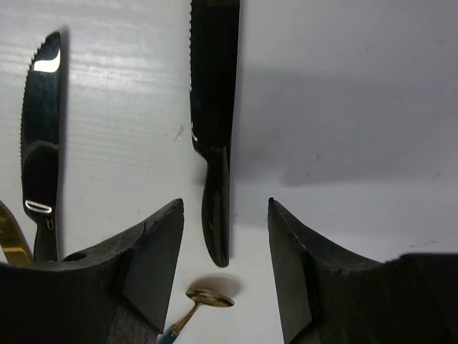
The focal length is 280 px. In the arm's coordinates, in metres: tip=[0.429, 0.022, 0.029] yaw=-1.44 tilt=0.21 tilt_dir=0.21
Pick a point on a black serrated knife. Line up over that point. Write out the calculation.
Black serrated knife: pixel (213, 17)
Where the gripper would land: (225, 190)
Gap right in the image ≈ -0.003 m
Gap up in the image ≈ 0.087 m
Image right, in the arm's axes = (cos(yaw), sin(yaw)) = (cos(-1.44), sin(-1.44)) = (0.130, -0.991)
Image up, in the arm's axes = (-sin(yaw), cos(yaw)) = (0.991, 0.130)
Move = gap right * image right + gap up * image up = -0.003 * (0.130, -0.991) + 0.087 * (0.991, 0.130) = (0.086, 0.014) m
Target = tip + move = (0.429, 0.022) + (0.086, 0.014) = (0.515, 0.036) m
Distance to move = sqrt(0.086^2 + 0.014^2) = 0.087 m
Lined up before moving (within 0.02 m)? 0.087 >= 0.02, so no
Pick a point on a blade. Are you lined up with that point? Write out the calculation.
Blade: pixel (15, 246)
Where the gripper would land: (225, 190)
Gap right in the image ≈ -0.151 m
Gap up in the image ≈ -0.056 m
Image right, in the arm's axes = (cos(yaw), sin(yaw)) = (cos(-1.44), sin(-1.44)) = (0.130, -0.991)
Image up, in the arm's axes = (-sin(yaw), cos(yaw)) = (0.991, 0.130)
Move = gap right * image right + gap up * image up = -0.151 * (0.130, -0.991) + (-0.056) * (0.991, 0.130) = (-0.075, 0.142) m
Target = tip + move = (0.429, 0.022) + (-0.075, 0.142) = (0.354, 0.164) m
Distance to move = sqrt((-0.075)^2 + 0.142^2) = 0.161 m
Lined up (within 0.02 m)? 0.161 >= 0.02, so no
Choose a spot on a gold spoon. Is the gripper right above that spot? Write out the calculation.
Gold spoon: pixel (202, 297)
Where the gripper would land: (225, 190)
Gap right in the image ≈ -0.022 m
Gap up in the image ≈ -0.118 m
Image right, in the arm's axes = (cos(yaw), sin(yaw)) = (cos(-1.44), sin(-1.44)) = (0.130, -0.991)
Image up, in the arm's axes = (-sin(yaw), cos(yaw)) = (0.991, 0.130)
Move = gap right * image right + gap up * image up = -0.022 * (0.130, -0.991) + (-0.118) * (0.991, 0.130) = (-0.120, 0.006) m
Target = tip + move = (0.429, 0.022) + (-0.120, 0.006) = (0.309, 0.028) m
Distance to move = sqrt((-0.120)^2 + 0.006^2) = 0.120 m
Lined up (within 0.02 m)? 0.120 >= 0.02, so no
